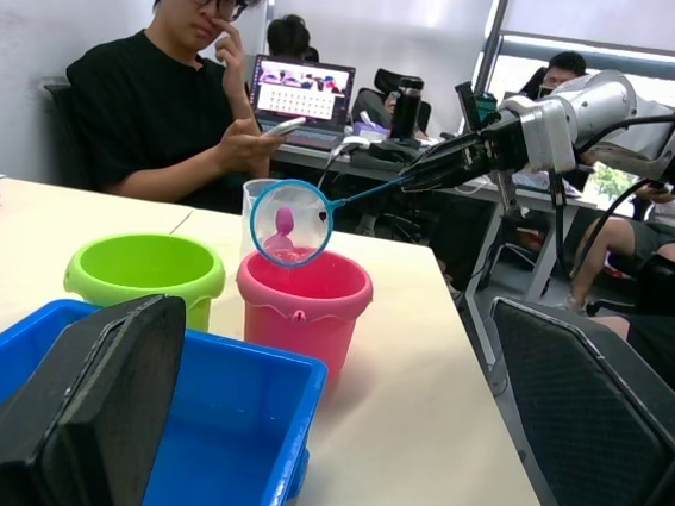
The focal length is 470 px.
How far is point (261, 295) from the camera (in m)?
0.358
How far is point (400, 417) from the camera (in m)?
0.398
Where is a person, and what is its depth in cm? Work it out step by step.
Location: (174, 107)
Edge pixels: (76, 127), (247, 96)
Size in pixels = sqrt((247 - 76)^2 + (127 - 96)^2) = 174 px
Physical size ≈ 37.7 cm
Distance = focal length * physical size / size in pixels = 470 * 37.7 / 174 = 101.8 cm
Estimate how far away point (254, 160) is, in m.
0.946
